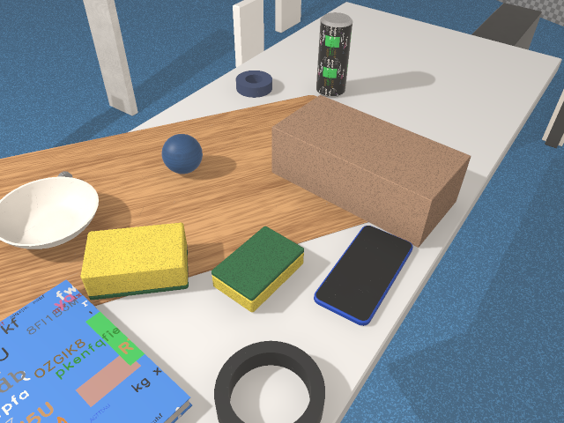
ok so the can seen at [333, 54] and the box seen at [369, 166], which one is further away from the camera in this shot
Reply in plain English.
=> That would be the can.
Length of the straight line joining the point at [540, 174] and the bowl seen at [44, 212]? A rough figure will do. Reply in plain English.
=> About 211 cm.
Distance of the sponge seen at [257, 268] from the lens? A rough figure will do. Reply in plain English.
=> Maybe 56 cm.
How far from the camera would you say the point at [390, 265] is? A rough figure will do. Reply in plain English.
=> About 59 cm.
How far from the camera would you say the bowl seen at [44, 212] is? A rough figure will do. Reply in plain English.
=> It's about 66 cm away.
